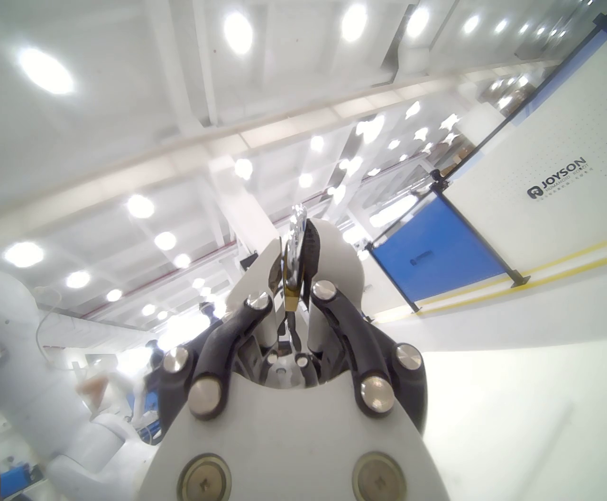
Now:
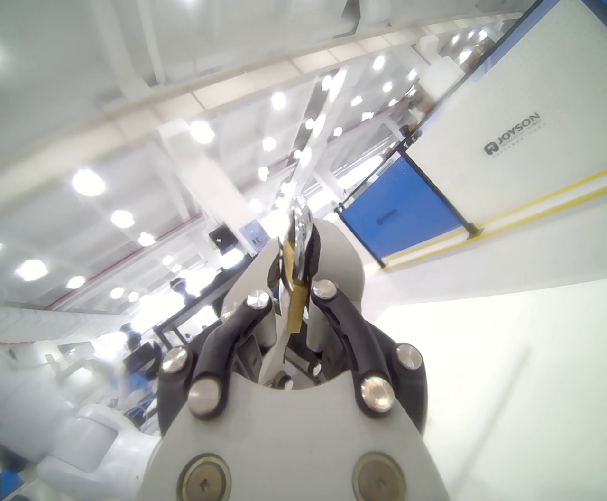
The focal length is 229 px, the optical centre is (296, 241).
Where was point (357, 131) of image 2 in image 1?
[392, 171]
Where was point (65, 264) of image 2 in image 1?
[107, 277]
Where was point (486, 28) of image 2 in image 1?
[527, 75]
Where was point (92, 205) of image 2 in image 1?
[140, 226]
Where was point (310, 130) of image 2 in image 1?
[344, 170]
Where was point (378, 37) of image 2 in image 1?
[415, 86]
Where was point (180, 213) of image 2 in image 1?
[216, 240]
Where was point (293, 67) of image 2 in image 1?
[332, 113]
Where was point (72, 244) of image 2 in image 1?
[117, 259]
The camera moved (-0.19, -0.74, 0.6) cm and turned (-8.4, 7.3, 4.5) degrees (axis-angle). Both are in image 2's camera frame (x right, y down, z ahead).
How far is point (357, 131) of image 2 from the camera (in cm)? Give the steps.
Match in image 1: (392, 171)
Lens distortion: small
Without the rotation = (392, 171) rotated by (8.4, -7.3, -4.5) degrees = (357, 130)
Shift in y = 130 − 131 = -1 px, too small to triangulate
Depth by eye ≈ 574.6 cm
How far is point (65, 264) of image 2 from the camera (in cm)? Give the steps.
Match in image 1: (107, 277)
Lens distortion: too large to triangulate
Depth by eye ≈ 379.6 cm
